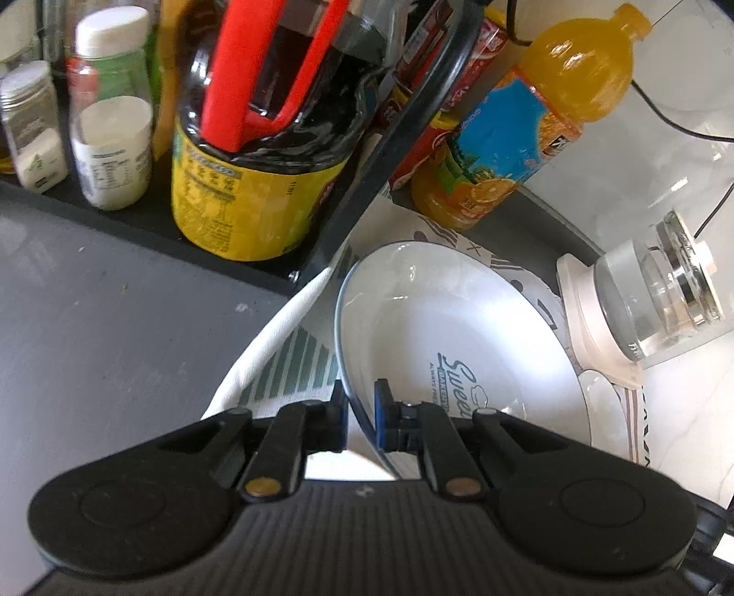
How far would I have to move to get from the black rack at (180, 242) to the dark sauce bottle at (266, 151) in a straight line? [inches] From the black rack at (180, 242) to the dark sauce bottle at (266, 151) it is 3.6 in.
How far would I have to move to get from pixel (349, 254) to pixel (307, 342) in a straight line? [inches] From pixel (349, 254) to pixel (307, 342) it is 3.0 in.
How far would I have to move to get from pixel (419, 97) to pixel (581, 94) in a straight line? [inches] From pixel (419, 97) to pixel (581, 94) it is 7.2 in.
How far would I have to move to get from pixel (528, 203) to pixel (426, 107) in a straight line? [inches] From pixel (528, 203) to pixel (426, 107) it is 12.8 in.
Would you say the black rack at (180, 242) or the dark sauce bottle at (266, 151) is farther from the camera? Between the black rack at (180, 242) and the dark sauce bottle at (266, 151), the more distant from the lens is the black rack.
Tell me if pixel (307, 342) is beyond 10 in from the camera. no
